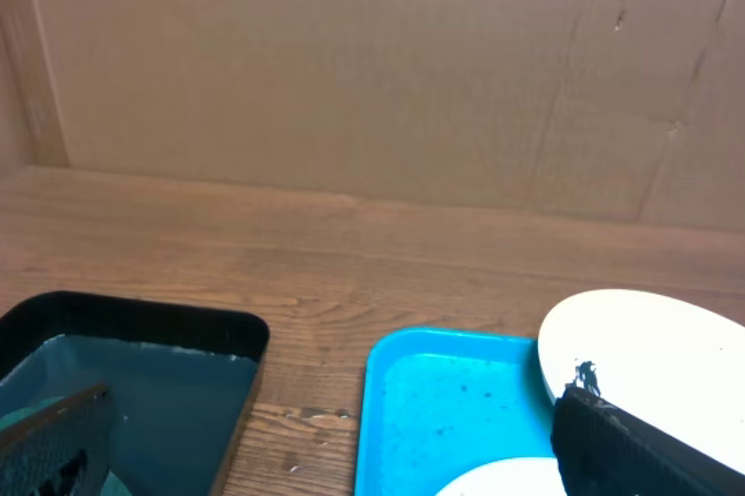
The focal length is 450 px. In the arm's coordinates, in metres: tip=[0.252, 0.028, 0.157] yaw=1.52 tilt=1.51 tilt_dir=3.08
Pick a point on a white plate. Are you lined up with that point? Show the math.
White plate: at (683, 369)
Where the gripper would land if lowered vertically: below the picture
Gap right in the picture ≈ 0.268 m
Gap up in the picture ≈ 0.176 m
Picture right, in the arm's axes = (cos(yaw), sin(yaw)) = (cos(1.52), sin(1.52)) = (0.051, 0.999)
Picture up, in the arm's axes = (-sin(yaw), cos(yaw)) = (-0.999, 0.051)
Move = gap right × picture right + gap up × picture up = 0.268 × (0.051, 0.999) + 0.176 × (-0.999, 0.051) = (-0.162, 0.277) m
Target = tip + move = (0.252, 0.028) + (-0.162, 0.277) = (0.090, 0.305) m
Length of the move = √((-0.162)² + 0.277²) = 0.321 m
Lined up (within 0.02 m)? 0.321 ≥ 0.02, so no
